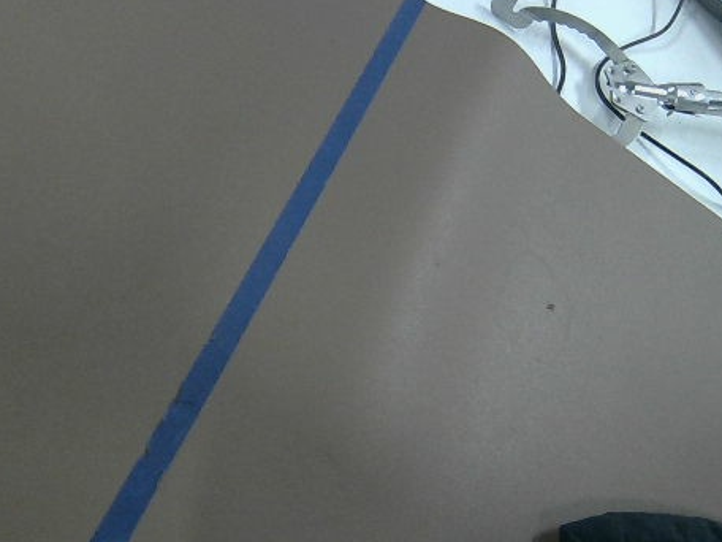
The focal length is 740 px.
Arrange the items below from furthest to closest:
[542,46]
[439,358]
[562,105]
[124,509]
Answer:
[542,46]
[562,105]
[439,358]
[124,509]

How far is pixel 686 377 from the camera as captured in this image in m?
0.353

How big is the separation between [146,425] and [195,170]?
9.9 centimetres

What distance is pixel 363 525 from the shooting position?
0.259 metres

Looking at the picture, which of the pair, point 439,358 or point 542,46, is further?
point 542,46

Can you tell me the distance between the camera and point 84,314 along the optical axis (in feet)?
0.801

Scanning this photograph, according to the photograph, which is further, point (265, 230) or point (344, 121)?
point (344, 121)

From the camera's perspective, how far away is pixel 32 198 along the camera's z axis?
0.251m

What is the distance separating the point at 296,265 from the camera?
0.937ft

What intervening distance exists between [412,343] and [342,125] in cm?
9.9

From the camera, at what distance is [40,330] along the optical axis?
23.6cm

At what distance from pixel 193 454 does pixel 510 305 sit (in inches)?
6.02

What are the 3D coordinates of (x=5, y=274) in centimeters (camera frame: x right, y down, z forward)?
(-11.6, 0.1, 23.8)

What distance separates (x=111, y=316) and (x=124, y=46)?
0.366ft

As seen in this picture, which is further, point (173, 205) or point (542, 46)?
point (542, 46)

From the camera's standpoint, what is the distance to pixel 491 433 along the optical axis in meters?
0.295

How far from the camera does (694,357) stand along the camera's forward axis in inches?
14.21

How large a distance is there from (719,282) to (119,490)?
1.031 ft

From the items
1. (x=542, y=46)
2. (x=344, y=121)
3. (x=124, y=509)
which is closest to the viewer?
(x=124, y=509)

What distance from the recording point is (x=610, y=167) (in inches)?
15.21

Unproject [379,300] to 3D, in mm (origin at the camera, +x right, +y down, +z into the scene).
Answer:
(7, 12, 295)

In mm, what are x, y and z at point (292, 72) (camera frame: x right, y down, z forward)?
(-30, -86, 319)

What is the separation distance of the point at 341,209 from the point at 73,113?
109 mm
